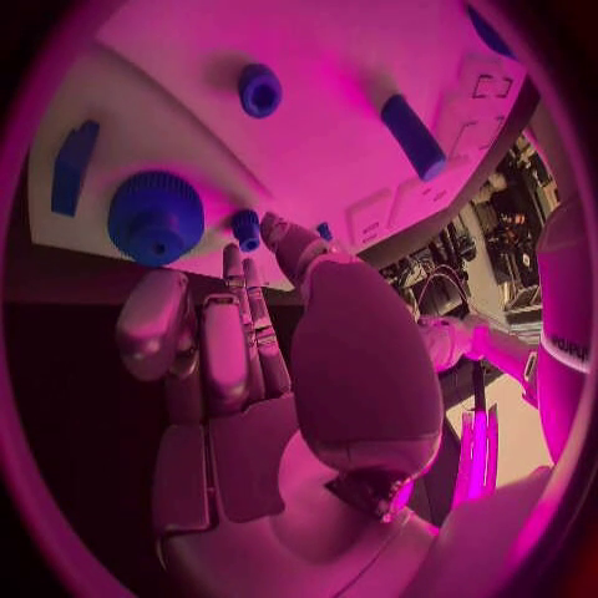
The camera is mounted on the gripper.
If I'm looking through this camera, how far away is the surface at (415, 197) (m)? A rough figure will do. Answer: 0.16 metres
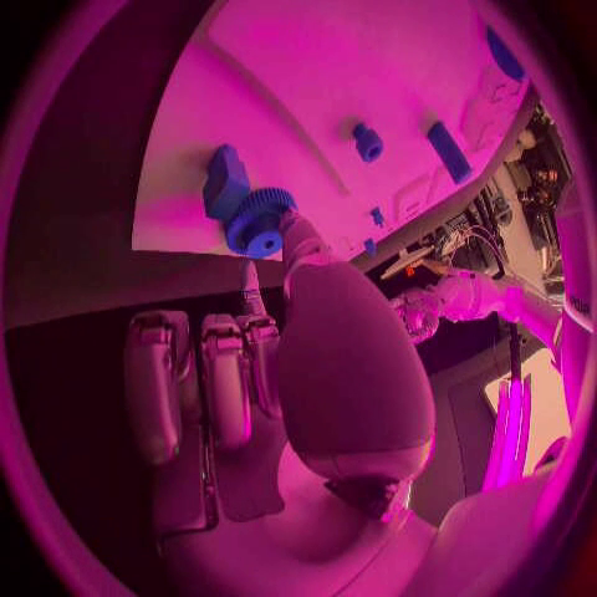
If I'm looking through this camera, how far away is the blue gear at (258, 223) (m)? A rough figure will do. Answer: 0.11 metres
